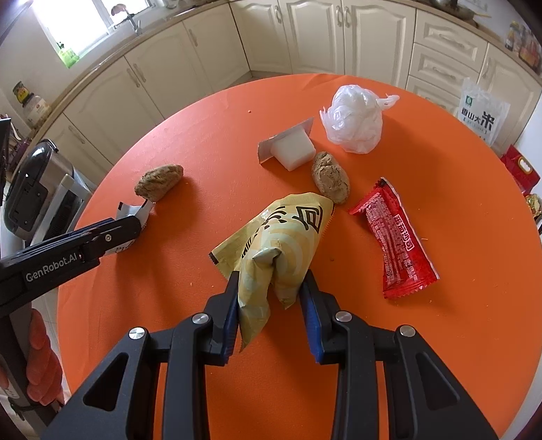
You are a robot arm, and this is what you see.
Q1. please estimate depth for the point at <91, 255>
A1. 0.112 m

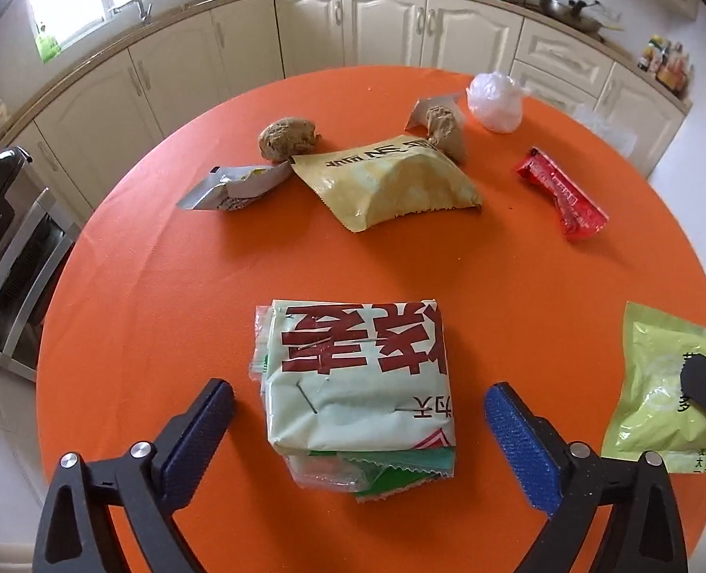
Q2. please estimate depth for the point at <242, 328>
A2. 0.143 m

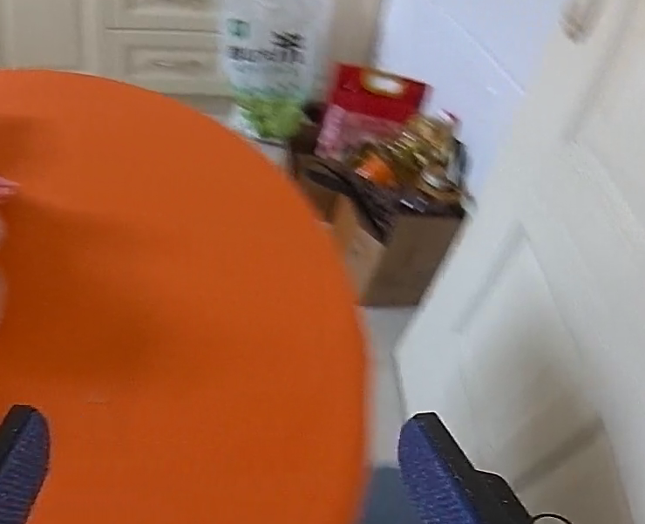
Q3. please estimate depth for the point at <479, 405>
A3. 0.906 m

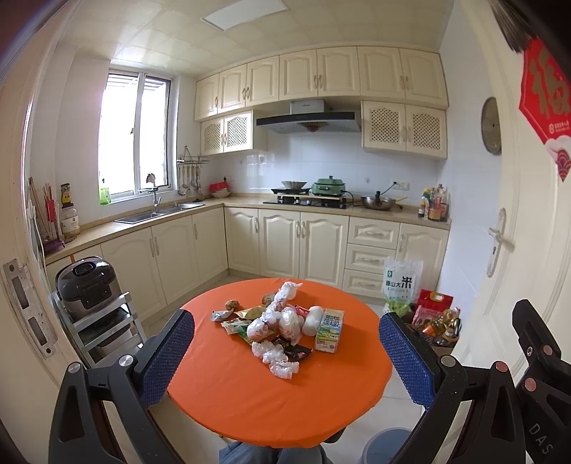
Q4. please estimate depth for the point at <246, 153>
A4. 2.658 m

